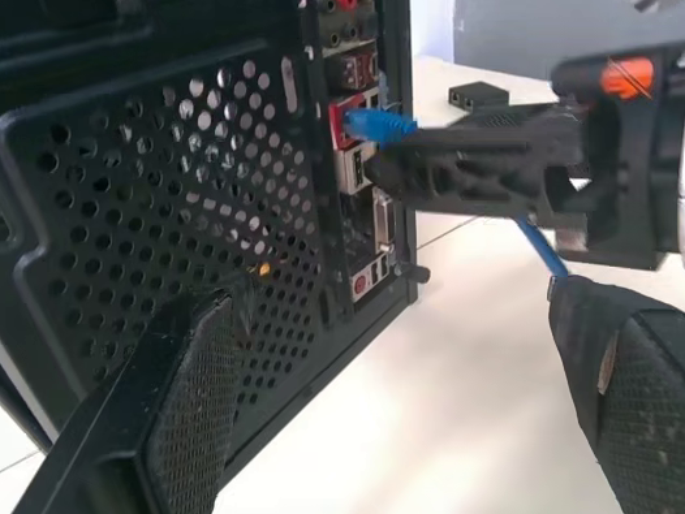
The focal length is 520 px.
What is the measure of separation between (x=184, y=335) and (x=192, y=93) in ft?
0.349

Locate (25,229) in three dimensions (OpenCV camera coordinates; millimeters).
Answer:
(-82, -7, 134)

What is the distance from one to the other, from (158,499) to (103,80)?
116mm

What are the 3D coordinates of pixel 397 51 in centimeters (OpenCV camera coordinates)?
(2.5, -9.2, 22.6)

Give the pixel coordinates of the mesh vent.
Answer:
(166,194)

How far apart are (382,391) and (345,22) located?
170 millimetres

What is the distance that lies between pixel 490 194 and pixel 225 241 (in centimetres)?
9.3

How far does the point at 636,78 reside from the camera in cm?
12.1

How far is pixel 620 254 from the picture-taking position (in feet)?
0.453

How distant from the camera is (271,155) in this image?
0.624ft

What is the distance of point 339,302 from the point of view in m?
0.251

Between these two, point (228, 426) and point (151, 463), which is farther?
point (228, 426)

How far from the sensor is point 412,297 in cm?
30.4

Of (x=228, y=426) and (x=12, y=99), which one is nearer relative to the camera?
(x=228, y=426)

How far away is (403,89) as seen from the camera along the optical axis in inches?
9.35

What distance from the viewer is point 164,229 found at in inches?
6.48

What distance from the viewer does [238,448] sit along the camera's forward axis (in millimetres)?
222

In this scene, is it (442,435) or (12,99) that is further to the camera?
(442,435)
